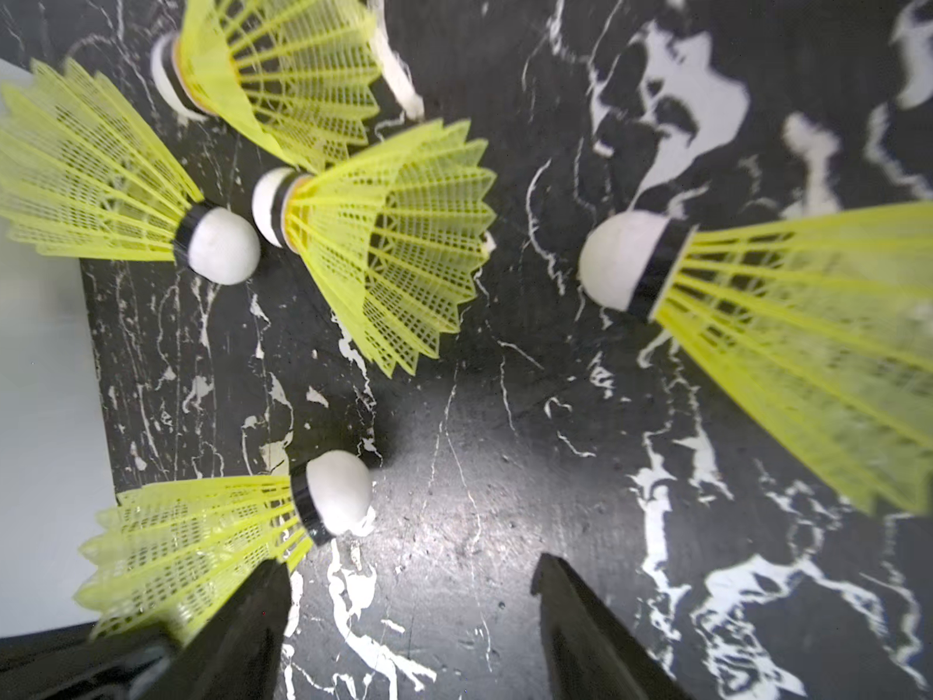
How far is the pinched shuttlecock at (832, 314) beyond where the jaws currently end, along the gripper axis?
About 11 mm, forward only.
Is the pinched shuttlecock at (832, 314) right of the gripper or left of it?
It's right for the pinched shuttlecock at (832, 314).
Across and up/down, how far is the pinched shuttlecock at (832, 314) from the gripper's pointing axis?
It's 83 mm to the right and 60 mm up in the gripper's frame.
